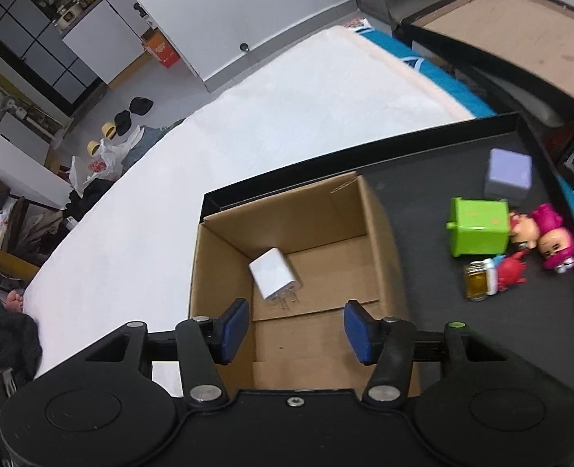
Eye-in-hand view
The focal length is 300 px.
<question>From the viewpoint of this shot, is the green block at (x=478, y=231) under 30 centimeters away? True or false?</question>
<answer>True.</answer>
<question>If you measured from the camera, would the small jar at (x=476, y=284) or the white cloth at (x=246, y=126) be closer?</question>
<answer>The small jar is closest.</answer>
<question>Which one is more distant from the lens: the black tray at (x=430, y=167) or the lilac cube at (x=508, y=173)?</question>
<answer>Probably the black tray.</answer>
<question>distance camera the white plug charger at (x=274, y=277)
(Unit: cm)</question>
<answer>Close to 27.8 centimeters.</answer>
